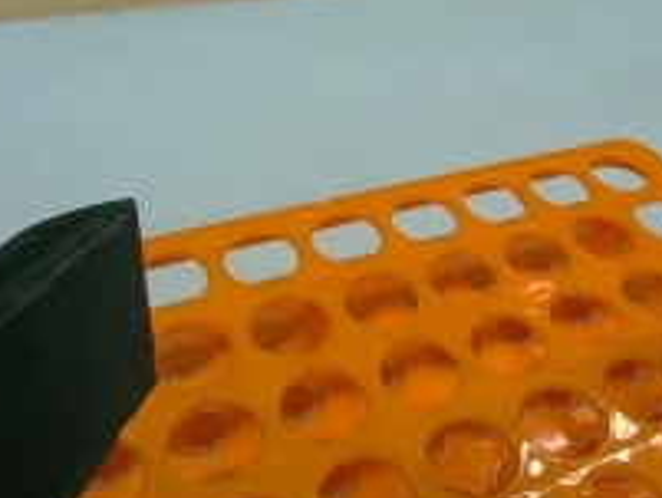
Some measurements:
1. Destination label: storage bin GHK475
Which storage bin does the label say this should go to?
GHK475
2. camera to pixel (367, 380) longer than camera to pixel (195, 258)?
no
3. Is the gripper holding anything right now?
No object can be seen held in the gripper; only one dark finger is in view, in front of the rack.
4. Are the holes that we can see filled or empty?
The visible holes look empty.
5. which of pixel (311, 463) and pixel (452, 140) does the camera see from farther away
pixel (452, 140)
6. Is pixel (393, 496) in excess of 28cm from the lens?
no
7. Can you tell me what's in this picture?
An orange plastic rack with rows of round holes sits on a pale surface, with a dark gripper finger reaching in from the left.
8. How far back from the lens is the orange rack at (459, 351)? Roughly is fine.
roughly 16cm
